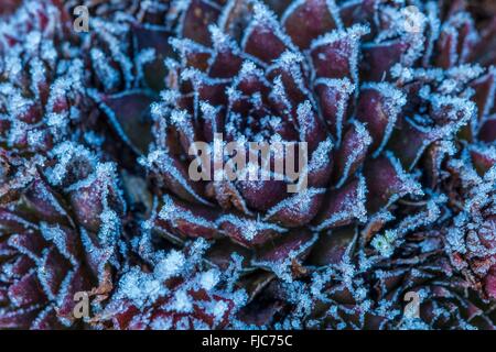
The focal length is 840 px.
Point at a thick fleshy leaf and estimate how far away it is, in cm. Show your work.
Location: (379, 111)
Edges: (376, 154), (381, 83)
Apparent span = sqrt((381 - 376)^2 + (154 - 83)^2) = 71 px
Physical span: about 1.4 cm
Distance = focal length * physical span / apparent span = 840 * 1.4 / 71 = 16.6 cm
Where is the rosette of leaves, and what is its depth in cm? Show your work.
Location: (174, 292)
Edges: (93, 319), (243, 289)
Apparent span = sqrt((243 - 93)^2 + (319 - 289)^2) = 153 px
Physical span: about 2.8 cm
Distance = focal length * physical span / apparent span = 840 * 2.8 / 153 = 15.4 cm
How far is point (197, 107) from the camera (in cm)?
16.8
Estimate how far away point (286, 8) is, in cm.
17.6
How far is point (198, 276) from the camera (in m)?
0.158
